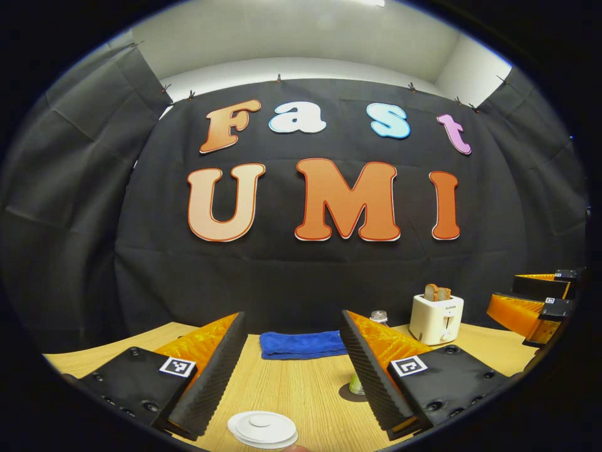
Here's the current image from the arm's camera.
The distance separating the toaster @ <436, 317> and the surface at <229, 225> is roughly 29.5 inches.
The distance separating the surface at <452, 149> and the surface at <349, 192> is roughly 22.3 inches.
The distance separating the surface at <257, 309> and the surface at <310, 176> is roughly 22.5 inches.
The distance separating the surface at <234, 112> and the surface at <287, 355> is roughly 43.5 inches.
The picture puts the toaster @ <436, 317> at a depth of 16.1 inches.
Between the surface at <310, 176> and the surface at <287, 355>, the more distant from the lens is the surface at <310, 176>.
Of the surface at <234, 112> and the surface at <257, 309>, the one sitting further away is the surface at <234, 112>.
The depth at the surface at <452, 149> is 25.3 inches.
